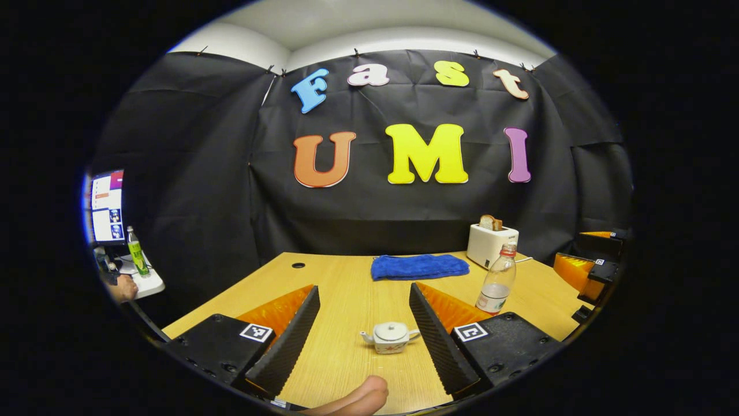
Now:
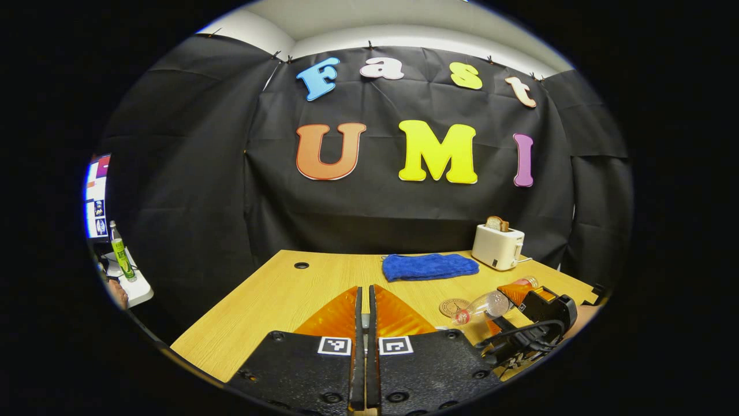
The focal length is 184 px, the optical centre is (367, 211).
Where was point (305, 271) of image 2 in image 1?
[300, 270]
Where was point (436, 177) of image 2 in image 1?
[425, 178]
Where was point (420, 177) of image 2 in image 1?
[409, 180]
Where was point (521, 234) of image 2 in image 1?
[514, 233]
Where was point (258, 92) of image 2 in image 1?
[258, 107]
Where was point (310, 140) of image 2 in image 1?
[306, 151]
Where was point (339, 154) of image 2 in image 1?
[331, 162]
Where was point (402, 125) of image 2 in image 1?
[388, 130]
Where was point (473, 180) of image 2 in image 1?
[464, 179]
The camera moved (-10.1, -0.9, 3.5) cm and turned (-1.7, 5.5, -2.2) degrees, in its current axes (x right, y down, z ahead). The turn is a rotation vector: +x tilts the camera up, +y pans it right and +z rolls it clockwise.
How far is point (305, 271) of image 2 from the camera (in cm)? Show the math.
In image 1: (300, 270)
Lens distortion: too large to triangulate
Depth ~ 53.2 cm
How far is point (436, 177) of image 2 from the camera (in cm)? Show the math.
In image 1: (425, 178)
Lens distortion: too large to triangulate
Depth ~ 66.9 cm
